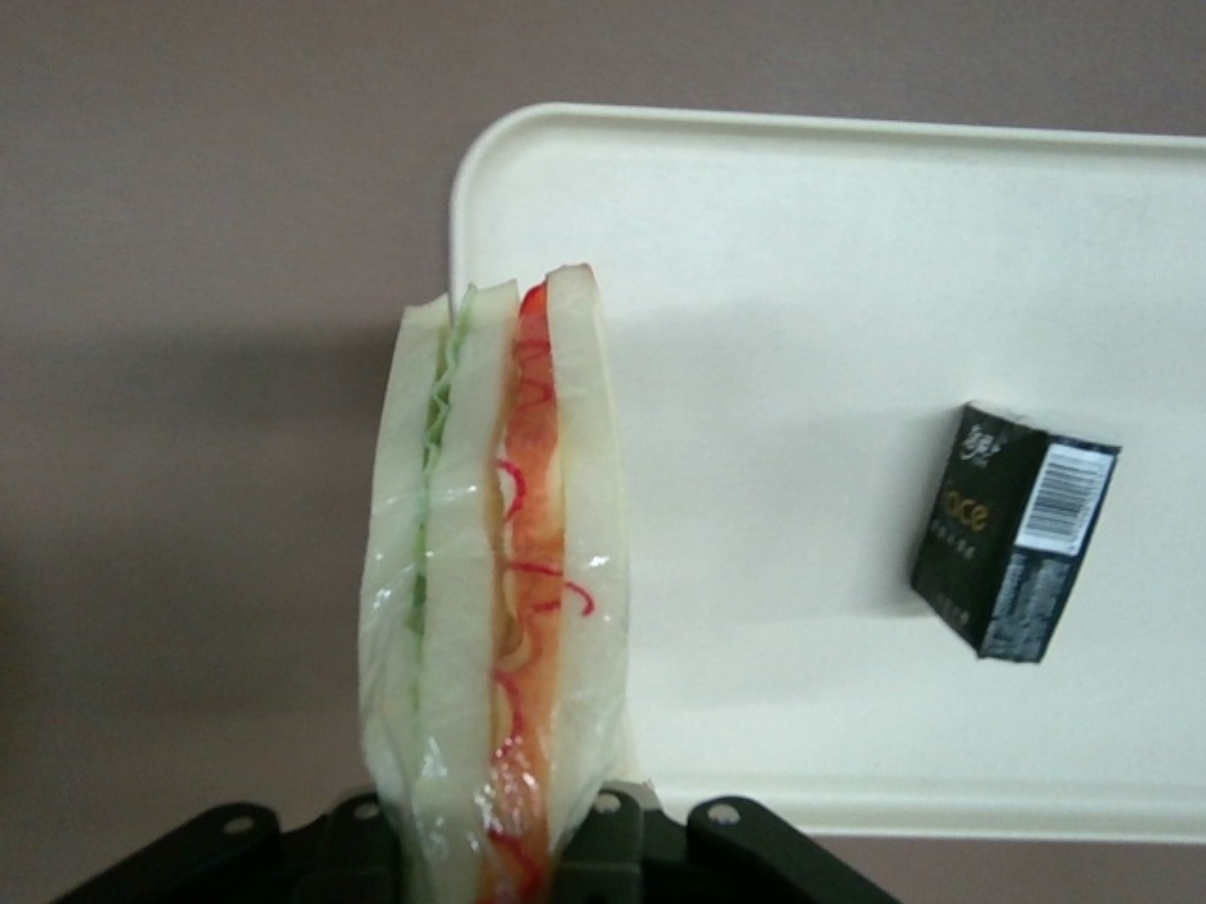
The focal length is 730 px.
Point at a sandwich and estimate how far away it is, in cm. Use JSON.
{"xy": [494, 622], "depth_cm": 11.1}
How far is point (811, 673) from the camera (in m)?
0.29
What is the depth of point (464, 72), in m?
0.24
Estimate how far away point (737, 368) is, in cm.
26.4
